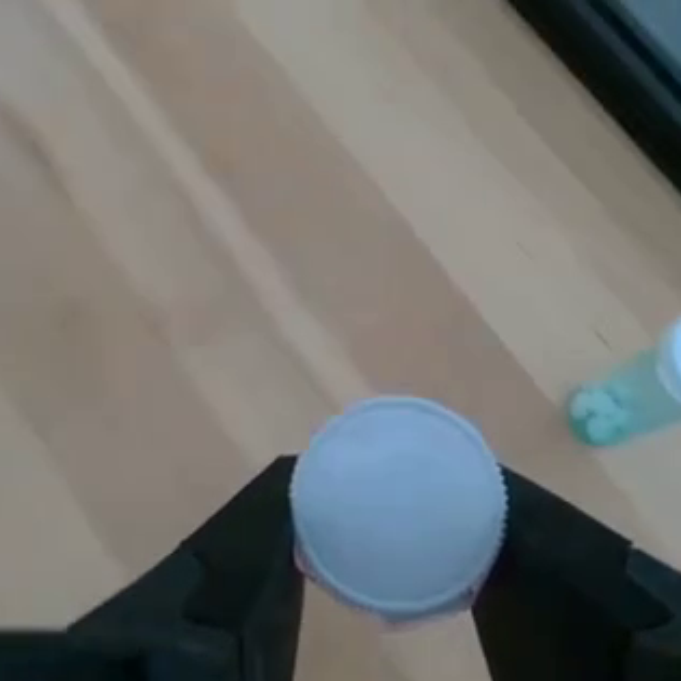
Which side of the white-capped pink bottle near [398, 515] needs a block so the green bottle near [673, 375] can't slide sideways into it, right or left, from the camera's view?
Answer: right
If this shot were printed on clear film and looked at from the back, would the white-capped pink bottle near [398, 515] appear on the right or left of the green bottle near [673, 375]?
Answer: right
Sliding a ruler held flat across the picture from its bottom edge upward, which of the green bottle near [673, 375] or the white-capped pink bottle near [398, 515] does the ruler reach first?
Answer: the white-capped pink bottle
